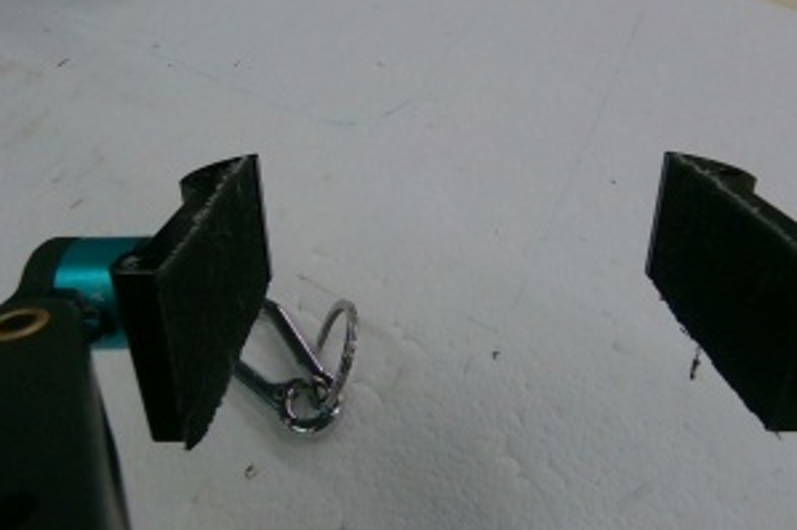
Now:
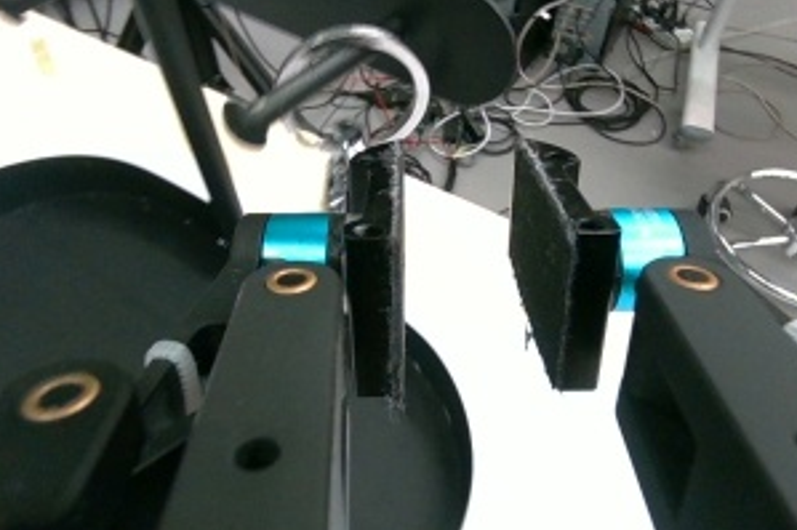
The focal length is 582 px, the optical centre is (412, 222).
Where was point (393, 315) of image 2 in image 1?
on the gripper
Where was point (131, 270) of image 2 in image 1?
out of view
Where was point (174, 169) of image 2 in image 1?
out of view
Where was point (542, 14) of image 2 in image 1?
out of view
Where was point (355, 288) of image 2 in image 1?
on the gripper
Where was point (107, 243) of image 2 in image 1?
out of view
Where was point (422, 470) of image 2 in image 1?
out of view
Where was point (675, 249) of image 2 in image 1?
on the gripper
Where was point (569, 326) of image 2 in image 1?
on the gripper
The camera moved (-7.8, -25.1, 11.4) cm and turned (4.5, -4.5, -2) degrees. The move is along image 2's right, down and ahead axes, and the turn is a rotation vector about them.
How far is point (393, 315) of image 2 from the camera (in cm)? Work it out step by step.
In image 1: it moves with the camera, so can't triangulate
Depth by eye ~ 8.9 cm
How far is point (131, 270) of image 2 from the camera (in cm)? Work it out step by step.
In image 1: out of view, so can't triangulate
Depth by eye ~ 28.9 cm
